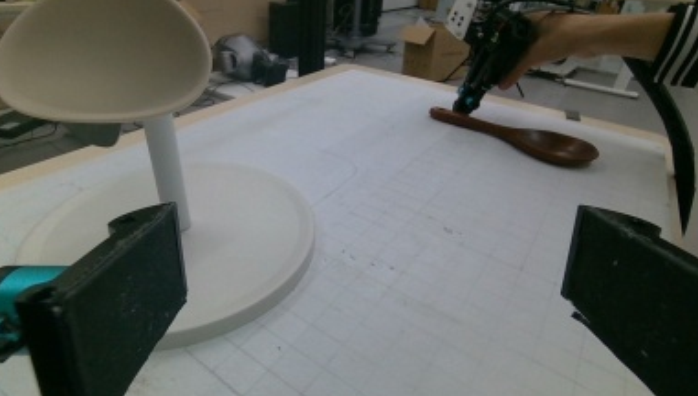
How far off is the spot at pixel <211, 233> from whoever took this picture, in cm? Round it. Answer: Its depth is about 29 cm.
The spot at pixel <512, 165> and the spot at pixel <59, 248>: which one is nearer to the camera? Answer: It's the spot at pixel <59, 248>.
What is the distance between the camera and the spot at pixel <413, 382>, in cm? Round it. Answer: 22 cm.
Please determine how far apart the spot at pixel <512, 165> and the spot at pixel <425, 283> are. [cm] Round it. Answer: 23 cm or so.
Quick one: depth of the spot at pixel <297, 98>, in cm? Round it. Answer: Roughly 60 cm.
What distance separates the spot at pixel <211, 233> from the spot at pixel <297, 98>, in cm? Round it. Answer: approx 36 cm
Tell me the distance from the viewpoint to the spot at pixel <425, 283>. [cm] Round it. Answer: Its depth is about 28 cm.
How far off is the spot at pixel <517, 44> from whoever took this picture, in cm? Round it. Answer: About 48 cm from the camera.
